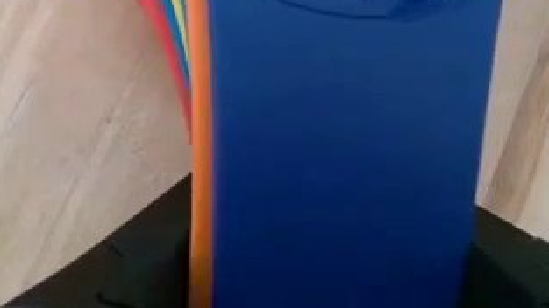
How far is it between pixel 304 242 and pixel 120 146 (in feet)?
0.24

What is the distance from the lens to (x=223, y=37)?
67 millimetres

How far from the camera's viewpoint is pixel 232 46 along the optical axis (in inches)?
2.65

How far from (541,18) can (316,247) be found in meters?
0.11

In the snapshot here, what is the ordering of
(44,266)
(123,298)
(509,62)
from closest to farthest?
(123,298) → (44,266) → (509,62)

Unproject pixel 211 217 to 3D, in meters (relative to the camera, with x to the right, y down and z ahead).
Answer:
(-0.008, 0.008, 0.073)

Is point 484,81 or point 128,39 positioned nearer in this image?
point 484,81

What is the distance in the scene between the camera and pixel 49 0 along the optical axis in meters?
0.13

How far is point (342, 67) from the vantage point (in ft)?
0.23

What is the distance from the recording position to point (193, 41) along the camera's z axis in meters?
0.07

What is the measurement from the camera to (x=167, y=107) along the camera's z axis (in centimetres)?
13.5

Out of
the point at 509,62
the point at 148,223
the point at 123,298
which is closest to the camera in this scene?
the point at 123,298

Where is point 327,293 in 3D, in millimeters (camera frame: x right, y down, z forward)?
(7, 18, 75)

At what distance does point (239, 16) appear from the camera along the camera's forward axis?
0.07 meters

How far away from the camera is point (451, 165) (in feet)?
0.24

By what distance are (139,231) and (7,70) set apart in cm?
7.4

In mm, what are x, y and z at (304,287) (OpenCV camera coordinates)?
(4, 17, 75)

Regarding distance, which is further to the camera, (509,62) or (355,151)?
(509,62)

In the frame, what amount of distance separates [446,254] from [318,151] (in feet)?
0.08

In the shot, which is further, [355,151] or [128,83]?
[128,83]

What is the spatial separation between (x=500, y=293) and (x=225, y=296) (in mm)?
33

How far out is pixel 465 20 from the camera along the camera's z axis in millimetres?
69

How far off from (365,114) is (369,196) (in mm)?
10
